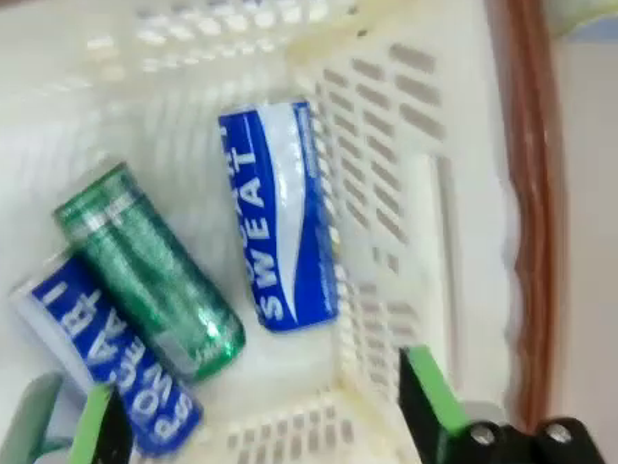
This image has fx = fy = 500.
the green can at 156,277, width
Options: 0.074 m | 0.048 m
0.048 m

What's the distance from my viewpoint to the blue can at 278,216?
Options: 0.268 m | 0.156 m
0.268 m

hey which is further back, the basket or the green can at 156,277
Options: the green can | the basket
the green can

